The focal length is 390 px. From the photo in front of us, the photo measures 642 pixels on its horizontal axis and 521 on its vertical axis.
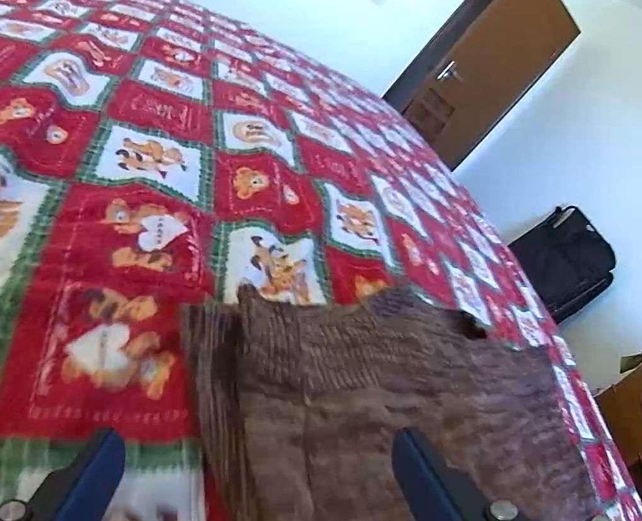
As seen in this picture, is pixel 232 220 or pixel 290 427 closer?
pixel 290 427

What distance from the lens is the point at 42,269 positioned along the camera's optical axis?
0.140 meters

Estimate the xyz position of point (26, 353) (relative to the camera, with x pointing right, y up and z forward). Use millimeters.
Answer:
(-110, -31, 112)

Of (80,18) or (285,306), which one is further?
(80,18)

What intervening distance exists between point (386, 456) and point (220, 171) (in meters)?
0.231

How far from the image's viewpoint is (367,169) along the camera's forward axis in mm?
480

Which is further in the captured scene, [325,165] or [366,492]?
[325,165]

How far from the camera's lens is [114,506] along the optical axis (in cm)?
9.6

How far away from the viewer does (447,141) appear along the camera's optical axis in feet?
8.254

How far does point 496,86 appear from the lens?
229.0 centimetres

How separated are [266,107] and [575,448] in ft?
1.824

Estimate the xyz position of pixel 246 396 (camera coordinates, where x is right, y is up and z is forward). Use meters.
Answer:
(-0.029, -0.054, 0.146)

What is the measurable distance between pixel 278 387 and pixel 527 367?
32.1 centimetres

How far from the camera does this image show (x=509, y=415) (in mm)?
284

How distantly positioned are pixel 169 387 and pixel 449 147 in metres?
2.747

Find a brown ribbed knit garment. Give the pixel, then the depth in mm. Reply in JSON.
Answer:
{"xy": [368, 420], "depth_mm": 181}

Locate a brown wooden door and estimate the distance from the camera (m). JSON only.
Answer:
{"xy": [495, 60], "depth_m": 2.121}

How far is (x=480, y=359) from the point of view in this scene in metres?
0.310

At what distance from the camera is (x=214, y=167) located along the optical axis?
0.946ft
